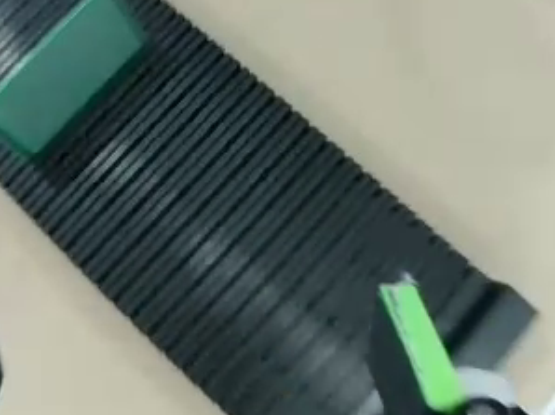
<question>how far between the PCB @ (62,64) and the rack @ (209,222)
Report lengths in inches. Roughly is fine. Number only.</question>
<answer>5</answer>
<question>Length of the PCB (longest side) (inches)? Roughly is fine. Number only.</question>
<answer>5</answer>
